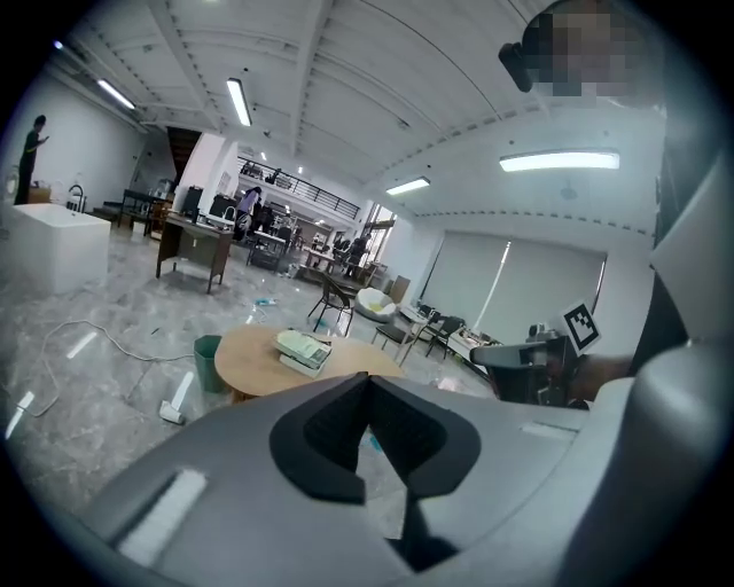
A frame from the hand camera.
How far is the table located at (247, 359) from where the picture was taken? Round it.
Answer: approximately 2 ft
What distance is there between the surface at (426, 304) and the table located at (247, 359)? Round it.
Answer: approximately 14 ft
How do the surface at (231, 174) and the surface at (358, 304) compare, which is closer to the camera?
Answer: the surface at (358, 304)
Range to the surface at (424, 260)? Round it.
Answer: approximately 15 ft
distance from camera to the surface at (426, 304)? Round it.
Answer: approximately 14 ft
